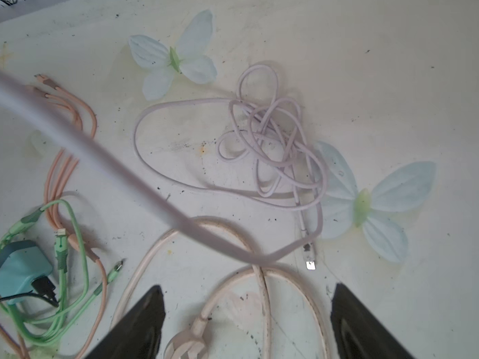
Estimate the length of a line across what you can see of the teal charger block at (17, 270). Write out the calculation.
Real size ≈ 5.2 cm
Edges: (2, 249), (33, 291)
Size in the image = √((33 - 2)² + (291 - 249)²) = 52 px
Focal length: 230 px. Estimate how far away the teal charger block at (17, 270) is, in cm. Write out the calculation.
Depth = focal length · real size / size in the image = 230 · 5.2 / 52 = 23.0 cm
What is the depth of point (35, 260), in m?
0.244
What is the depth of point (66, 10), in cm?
29.8
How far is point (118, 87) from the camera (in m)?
0.268
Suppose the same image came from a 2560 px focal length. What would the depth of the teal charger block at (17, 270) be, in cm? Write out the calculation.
Depth = focal length · real size / size in the image = 2560 · 5.2 / 52 = 256.0 cm
